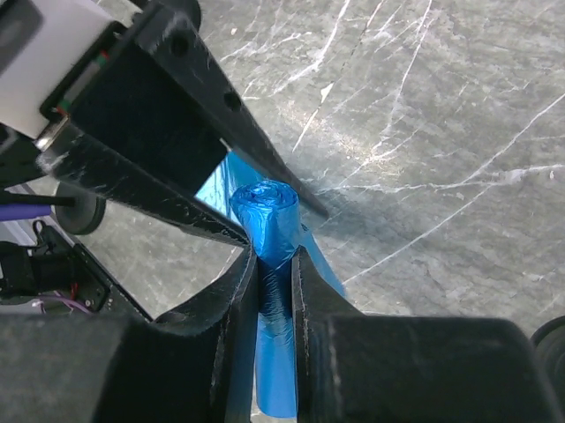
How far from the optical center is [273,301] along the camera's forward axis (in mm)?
132

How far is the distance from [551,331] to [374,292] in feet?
0.56

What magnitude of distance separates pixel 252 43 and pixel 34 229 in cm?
51.6

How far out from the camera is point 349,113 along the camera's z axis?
1.396ft

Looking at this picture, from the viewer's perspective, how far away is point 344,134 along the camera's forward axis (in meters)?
0.43

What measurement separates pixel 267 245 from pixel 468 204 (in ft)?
1.04

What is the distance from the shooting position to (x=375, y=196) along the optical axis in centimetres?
40.9

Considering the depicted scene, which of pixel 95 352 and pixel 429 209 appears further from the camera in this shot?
pixel 429 209

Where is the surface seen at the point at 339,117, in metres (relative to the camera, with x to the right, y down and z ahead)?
(0.062, -0.114, 0.430)

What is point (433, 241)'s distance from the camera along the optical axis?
0.38 metres

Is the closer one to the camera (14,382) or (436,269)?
(14,382)

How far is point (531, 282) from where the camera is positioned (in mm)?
344

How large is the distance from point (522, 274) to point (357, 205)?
18.2 centimetres

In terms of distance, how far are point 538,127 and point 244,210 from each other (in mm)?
358

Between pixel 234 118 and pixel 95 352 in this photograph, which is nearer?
pixel 95 352

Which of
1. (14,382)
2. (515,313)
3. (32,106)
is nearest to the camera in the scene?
(14,382)

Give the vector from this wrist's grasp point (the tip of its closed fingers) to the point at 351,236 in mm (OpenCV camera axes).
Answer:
(81, 14, 268)

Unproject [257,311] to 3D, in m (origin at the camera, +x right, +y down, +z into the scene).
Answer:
(-0.011, 0.035, 0.119)

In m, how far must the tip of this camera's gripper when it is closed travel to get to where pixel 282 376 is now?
0.06

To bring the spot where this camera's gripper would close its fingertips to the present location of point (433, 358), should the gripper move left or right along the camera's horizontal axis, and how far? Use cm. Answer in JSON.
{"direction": "right", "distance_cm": 1.8}

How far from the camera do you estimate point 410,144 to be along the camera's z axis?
1.298 ft

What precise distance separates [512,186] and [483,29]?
173mm

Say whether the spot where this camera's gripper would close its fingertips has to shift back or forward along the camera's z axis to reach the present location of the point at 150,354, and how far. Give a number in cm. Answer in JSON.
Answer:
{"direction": "back", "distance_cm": 10.9}

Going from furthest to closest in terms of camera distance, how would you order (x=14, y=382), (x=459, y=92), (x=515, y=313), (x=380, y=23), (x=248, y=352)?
(x=380, y=23)
(x=459, y=92)
(x=515, y=313)
(x=248, y=352)
(x=14, y=382)

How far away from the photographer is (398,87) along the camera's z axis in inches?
15.88

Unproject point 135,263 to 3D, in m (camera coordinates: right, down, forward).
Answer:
(-0.246, 0.086, 0.554)

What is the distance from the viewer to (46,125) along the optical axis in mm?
141
